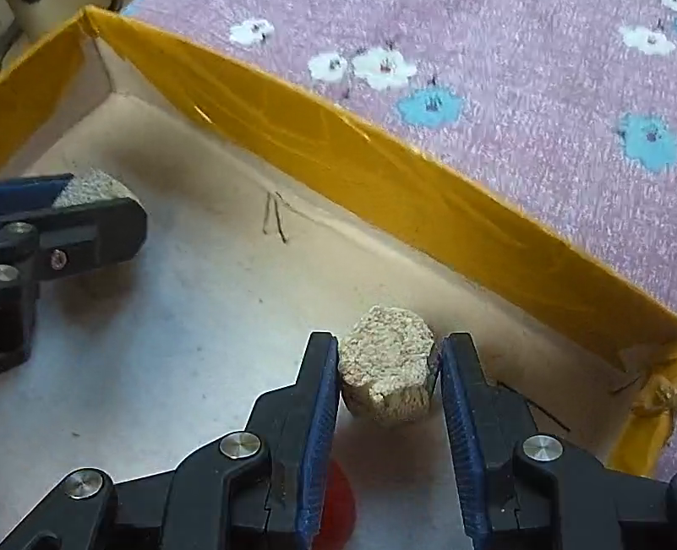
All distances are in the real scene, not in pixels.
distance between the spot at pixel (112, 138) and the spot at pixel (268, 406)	142 millimeters
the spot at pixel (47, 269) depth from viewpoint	113 millimeters
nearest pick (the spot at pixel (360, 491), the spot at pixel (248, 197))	the spot at pixel (360, 491)
